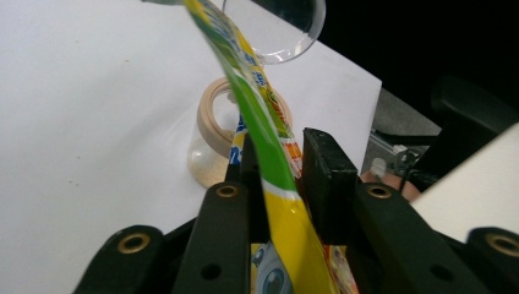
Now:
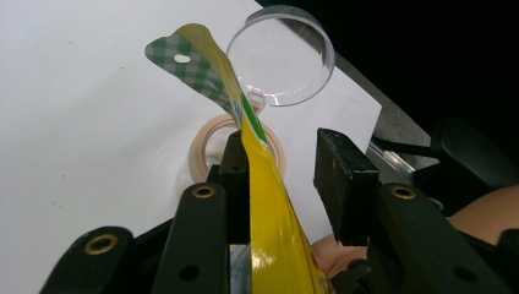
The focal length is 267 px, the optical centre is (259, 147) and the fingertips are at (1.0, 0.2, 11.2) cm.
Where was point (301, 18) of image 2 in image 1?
out of view
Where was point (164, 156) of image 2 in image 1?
[173, 135]
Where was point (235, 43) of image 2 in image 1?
[229, 4]
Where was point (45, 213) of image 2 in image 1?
[65, 192]
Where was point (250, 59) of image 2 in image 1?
[247, 18]
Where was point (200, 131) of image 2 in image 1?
[202, 97]
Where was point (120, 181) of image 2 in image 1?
[134, 160]
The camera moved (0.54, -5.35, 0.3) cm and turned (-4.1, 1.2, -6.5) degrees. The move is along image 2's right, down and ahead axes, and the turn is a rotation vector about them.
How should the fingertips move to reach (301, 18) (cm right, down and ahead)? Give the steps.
Same point in image 1: out of view, so can't triangulate
Estimated depth ≈ 16.5 cm
Right of the camera = (x - centre x) * depth / focal length = (301 - 259) * 16.5 / 267 = 2.6 cm
Down from the camera = (y - centre y) * depth / focal length = (18 - 147) * 16.5 / 267 = -8.0 cm
Offset = (right, down, depth) - fingertips = (2.6, -8.0, 16.5) - (1.0, 0.2, 11.2) = (1.6, -8.2, 5.3) cm
If I closed now, would that point be between the fingertips? no
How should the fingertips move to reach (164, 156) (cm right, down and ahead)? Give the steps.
Same point in image 1: (173, 135)
Lens distortion: small
With the camera's turn undone = (173, 135) rotated by (4.1, -1.2, 6.5) degrees = (169, 106)
Parallax in y = 106 - 156 = -50 px
Pixels from centre = 106 - 147 = -41 px
Depth = (focal length * move down - pixels from centre * move ahead) / parallax = (267 * (-5.35) - (-41) * 0.3) / (-50) = (-1428.45 - (-12.3)) / (-50) = -1416.15 / (-50) = 28.3 cm
Right of the camera = (x - centre x) * depth / focal length = (164 - 259) * 28.3 / 267 = -10.1 cm
Down from the camera = (y - centre y) * depth / focal length = (156 - 147) * 28.3 / 267 = 1.0 cm
Offset = (right, down, depth) - fingertips = (-10.1, 1.0, 28.3) - (1.0, 0.2, 11.2) = (-11.1, 0.8, 17.1) cm
If I closed now, would that point be between the fingertips? no
